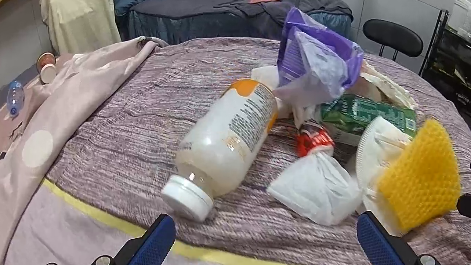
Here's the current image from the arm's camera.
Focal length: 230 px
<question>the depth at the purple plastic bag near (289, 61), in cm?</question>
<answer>22.0 cm, roughly.</answer>
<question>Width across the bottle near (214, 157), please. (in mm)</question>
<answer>Probably around 57 mm.</answer>
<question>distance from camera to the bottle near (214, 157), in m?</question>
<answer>Its depth is about 0.165 m.</answer>
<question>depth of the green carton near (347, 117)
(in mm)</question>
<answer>Estimated at 217 mm.</answer>
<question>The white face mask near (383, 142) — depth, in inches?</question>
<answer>That's 7.5 in.</answer>
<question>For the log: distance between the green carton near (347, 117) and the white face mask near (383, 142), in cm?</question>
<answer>Best guess: 4.6 cm.</answer>
